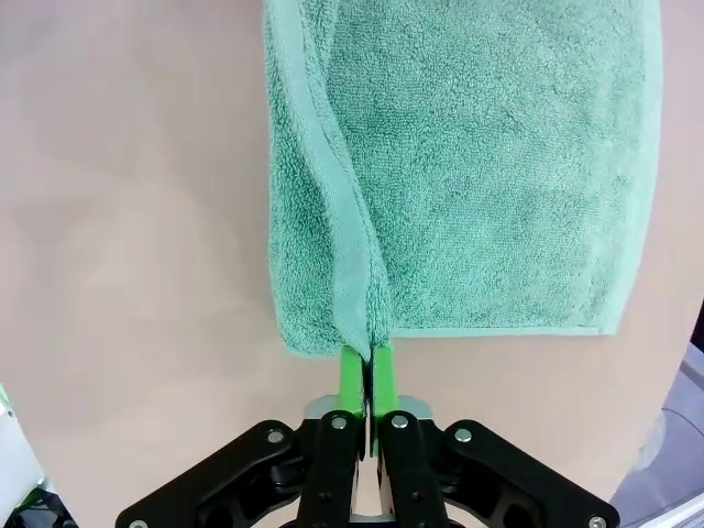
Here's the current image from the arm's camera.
the towel near <484, 165> camera depth (cm)	20
depth at point <430, 162> (cm)	19
measured distance the towel near <484, 165> to point <480, 43> (cm)	7
point <217, 29> z-depth (cm)	17
sensor-to-point <102, 406> distance (cm)	24
range to point <513, 98> (cm)	18
spatial distance point <453, 242> to point <513, 98> (cm)	9
